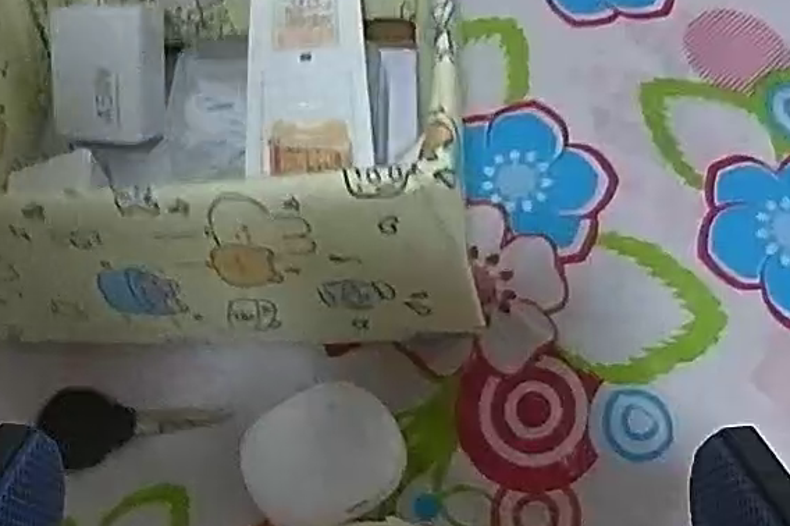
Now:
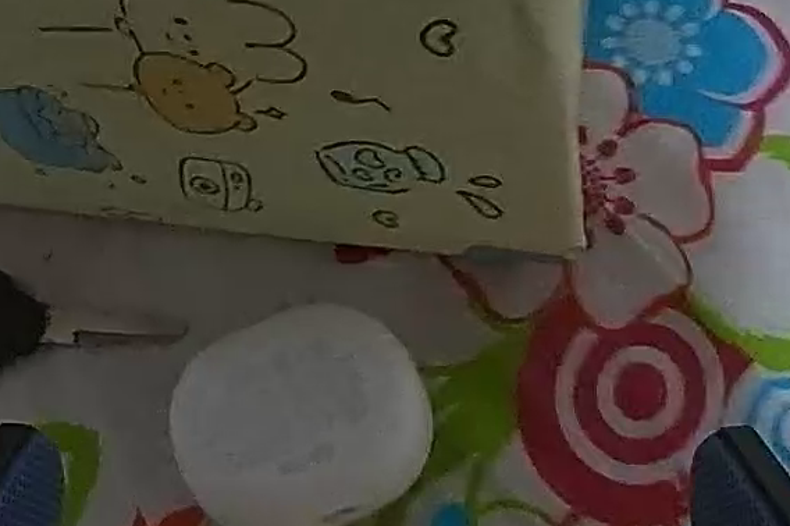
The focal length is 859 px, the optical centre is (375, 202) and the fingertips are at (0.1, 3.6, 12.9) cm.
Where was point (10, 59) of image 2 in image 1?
[127, 252]
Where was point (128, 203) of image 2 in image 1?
[186, 332]
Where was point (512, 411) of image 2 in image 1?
[454, 432]
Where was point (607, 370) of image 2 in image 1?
[510, 399]
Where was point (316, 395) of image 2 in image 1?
[336, 439]
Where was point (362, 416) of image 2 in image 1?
[366, 447]
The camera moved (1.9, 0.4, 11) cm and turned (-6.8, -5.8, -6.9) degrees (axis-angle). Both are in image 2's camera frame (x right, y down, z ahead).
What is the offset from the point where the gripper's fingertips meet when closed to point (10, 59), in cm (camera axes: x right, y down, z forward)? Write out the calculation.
Match in image 1: (127, 252)
Lens distortion: too large to triangulate
Estimated depth: about 14.6 cm
Right of the camera: about -6.7 cm
Down from the camera: about -2.6 cm
Offset = (right, down, depth) - fingertips = (-6.7, -2.6, 14.6) - (0.1, 3.6, 12.9) = (-6.8, -6.2, 1.7) cm
Between the fingers? no
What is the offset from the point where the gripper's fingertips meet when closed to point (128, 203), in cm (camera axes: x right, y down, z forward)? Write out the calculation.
Match in image 1: (186, 332)
Lens distortion: small
With the camera's turn undone = (186, 332) rotated by (6.8, 5.8, 6.9) degrees = (269, 210)
Shift in x = 269 - 128 = 141 px
Pixels from centre = 269 - 375 = -106 px
Depth = (focal length * move right - pixels from centre * move ahead) / shift = (859 * 1.9 - (-106) * 11) / 141 = (1632.1 - (-1166)) / 141 = 2798.1 / 141 = 19.8 cm
Right of the camera: about -5.9 cm
Down from the camera: about 0.0 cm
Offset = (right, down, depth) - fingertips = (-5.9, 0.0, 19.8) - (0.1, 3.6, 12.9) = (-6.0, -3.6, 6.9) cm
Between the fingers? no
